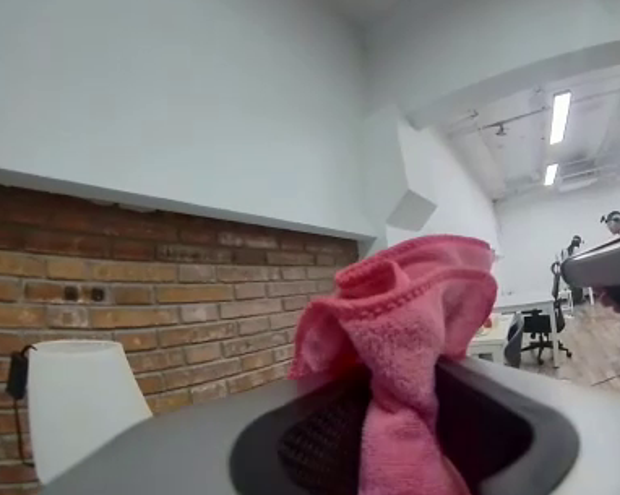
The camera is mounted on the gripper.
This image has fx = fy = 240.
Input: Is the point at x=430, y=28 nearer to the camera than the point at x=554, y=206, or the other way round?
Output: point at x=430, y=28
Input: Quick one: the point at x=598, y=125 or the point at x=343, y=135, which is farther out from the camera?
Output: point at x=598, y=125
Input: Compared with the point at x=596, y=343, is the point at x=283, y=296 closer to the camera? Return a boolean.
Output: True
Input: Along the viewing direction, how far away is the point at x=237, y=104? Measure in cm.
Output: 76.4
